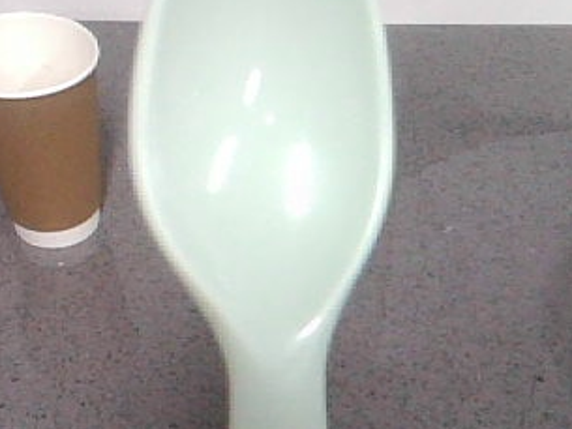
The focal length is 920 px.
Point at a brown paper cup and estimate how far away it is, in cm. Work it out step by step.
Location: (23, 68)
Edge pixels: (20, 13), (29, 241)
Apparent size = √((29 - 20)² + (241 - 13)²) = 228 px
True size ≈ 14.4 cm
Depth = focal length × true size / apparent size = 920 × 14.4 / 228 = 58.1 cm
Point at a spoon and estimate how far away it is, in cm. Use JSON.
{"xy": [261, 96], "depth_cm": 14.9}
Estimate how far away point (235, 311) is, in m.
0.133
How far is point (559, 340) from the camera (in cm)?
57.2
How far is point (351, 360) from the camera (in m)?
0.557
